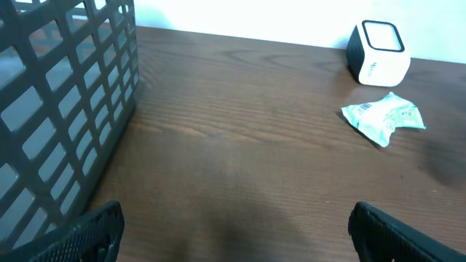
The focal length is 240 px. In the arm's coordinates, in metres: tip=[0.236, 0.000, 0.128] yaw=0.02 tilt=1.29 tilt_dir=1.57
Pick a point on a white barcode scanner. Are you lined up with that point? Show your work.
White barcode scanner: pixel (377, 55)
Going straight down, the gripper lands: below the image
Gap right in the image ≈ 0.260 m
Gap up in the image ≈ 0.355 m
Image right, in the arm's axes = (cos(yaw), sin(yaw)) = (cos(0.02), sin(0.02)) = (1.000, 0.020)
Image up, in the arm's axes = (-sin(yaw), cos(yaw)) = (-0.020, 1.000)
Move = gap right × image right + gap up × image up = 0.260 × (1.000, 0.020) + 0.355 × (-0.020, 1.000) = (0.253, 0.360) m
New position = tip + move = (0.236, 0.000) + (0.253, 0.360) = (0.489, 0.360) m
Length of the move = √(0.253² + 0.360²) = 0.440 m
Lined up (within 0.02 m)? 0.440 ≥ 0.02, so no
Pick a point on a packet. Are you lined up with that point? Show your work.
Packet: pixel (381, 116)
Going straight down, the gripper lands: below the image
Gap right in the image ≈ 0.222 m
Gap up in the image ≈ 0.221 m
Image right, in the arm's axes = (cos(yaw), sin(yaw)) = (cos(0.02), sin(0.02)) = (1.000, 0.020)
Image up, in the arm's axes = (-sin(yaw), cos(yaw)) = (-0.020, 1.000)
Move = gap right × image right + gap up × image up = 0.222 × (1.000, 0.020) + 0.221 × (-0.020, 1.000) = (0.218, 0.225) m
New position = tip + move = (0.236, 0.000) + (0.218, 0.225) = (0.454, 0.225) m
Length of the move = √(0.218² + 0.225²) = 0.313 m
Lined up (within 0.02 m)? 0.313 ≥ 0.02, so no
